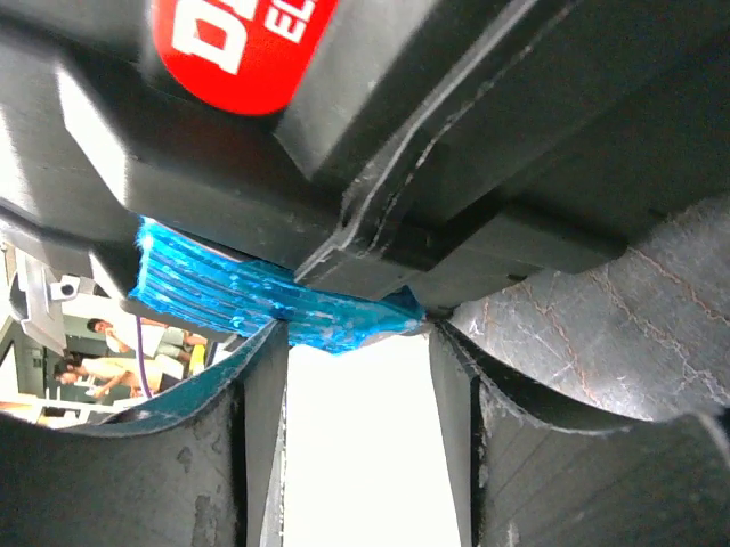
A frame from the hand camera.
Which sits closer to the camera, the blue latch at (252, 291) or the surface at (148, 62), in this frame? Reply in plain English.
The surface at (148, 62).
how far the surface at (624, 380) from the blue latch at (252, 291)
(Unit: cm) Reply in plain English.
Around 12.2 centimeters, point to point.
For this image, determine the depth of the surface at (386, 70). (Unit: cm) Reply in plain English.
The surface at (386, 70) sits about 6.9 centimeters away.
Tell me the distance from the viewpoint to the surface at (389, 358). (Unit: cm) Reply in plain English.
Its depth is about 29.1 centimeters.
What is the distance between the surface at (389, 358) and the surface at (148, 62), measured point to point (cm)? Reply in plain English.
Just about 23.5 centimeters.
